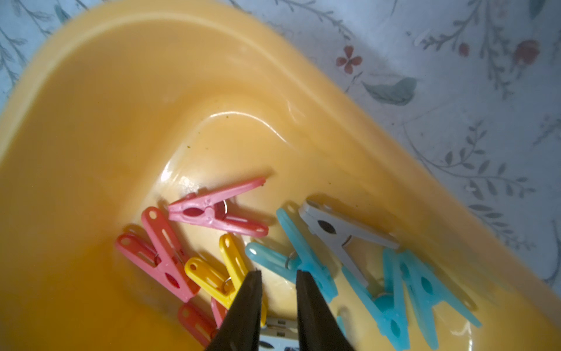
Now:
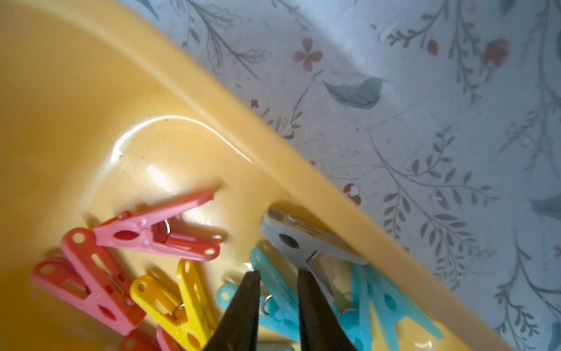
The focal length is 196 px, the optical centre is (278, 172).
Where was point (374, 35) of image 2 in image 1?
[408, 41]
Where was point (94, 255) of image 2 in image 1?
[163, 230]
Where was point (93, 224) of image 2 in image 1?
[162, 204]
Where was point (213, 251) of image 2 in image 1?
[262, 230]
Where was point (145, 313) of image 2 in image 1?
[199, 287]
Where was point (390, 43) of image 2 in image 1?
[423, 47]
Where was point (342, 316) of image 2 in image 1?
[377, 300]
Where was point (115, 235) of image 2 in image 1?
[184, 212]
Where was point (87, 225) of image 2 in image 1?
[157, 206]
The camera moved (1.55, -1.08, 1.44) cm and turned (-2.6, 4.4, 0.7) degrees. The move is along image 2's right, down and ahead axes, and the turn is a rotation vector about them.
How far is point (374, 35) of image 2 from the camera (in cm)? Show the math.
Same point in image 1: (408, 41)
Lens distortion: small, but non-square pixels can throw off triangulation
Depth by eye ≈ 9.0 cm
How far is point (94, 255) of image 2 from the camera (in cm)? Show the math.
Same point in image 1: (163, 230)
Lens distortion: small
Corrected for the turn = (163, 230) rotated by (2.6, -4.4, -0.7) degrees = (144, 225)
Shift in x = 144 − 94 = 50 px
Pixels from centre = 144 − 278 = -134 px
Depth = (focal length × move right − pixels from centre × move ahead) / shift = (196 × 1.55 − (-134) × 1.44) / 50 = (303.8 − (-192.96)) / 50 = 496.76 / 50 = 9.9 cm
